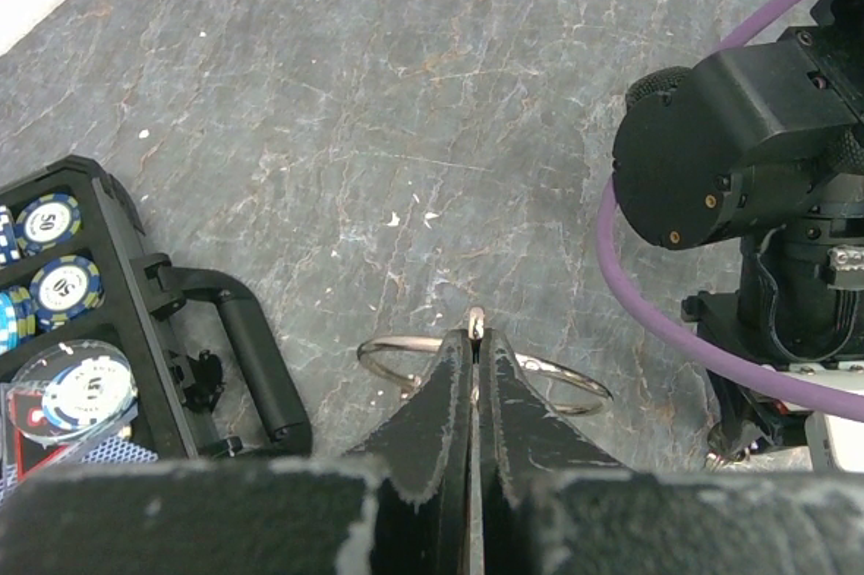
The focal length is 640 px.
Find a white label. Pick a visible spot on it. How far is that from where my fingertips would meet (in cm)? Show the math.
Where the fingertips would meet: pixel (476, 343), depth ≈ 14.9 cm
White label: pixel (49, 218), depth ≈ 37.9 cm
Forward = object depth − fingertip depth = 37.9 − 14.9 = 23.0 cm
Right of the fingertips ≈ -26.1 cm
Down from the fingertips ≈ -4.6 cm
Straight-line distance = √(forward² + right² + down²) = √(23.0² + (-26.1)² + (-4.6)²) = 35.1 cm
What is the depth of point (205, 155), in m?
0.457
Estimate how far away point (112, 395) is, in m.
0.329
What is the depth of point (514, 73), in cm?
48.3
